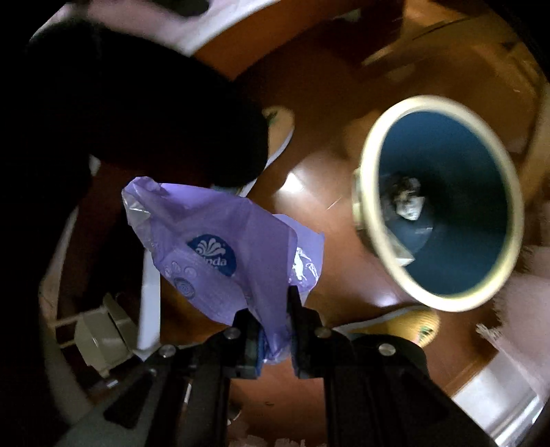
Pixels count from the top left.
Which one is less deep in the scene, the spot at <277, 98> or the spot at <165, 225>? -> spot at <165, 225>
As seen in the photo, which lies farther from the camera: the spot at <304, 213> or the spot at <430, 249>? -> spot at <304, 213>
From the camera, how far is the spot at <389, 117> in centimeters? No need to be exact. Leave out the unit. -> 17
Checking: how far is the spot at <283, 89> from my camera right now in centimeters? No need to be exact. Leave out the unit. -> 43
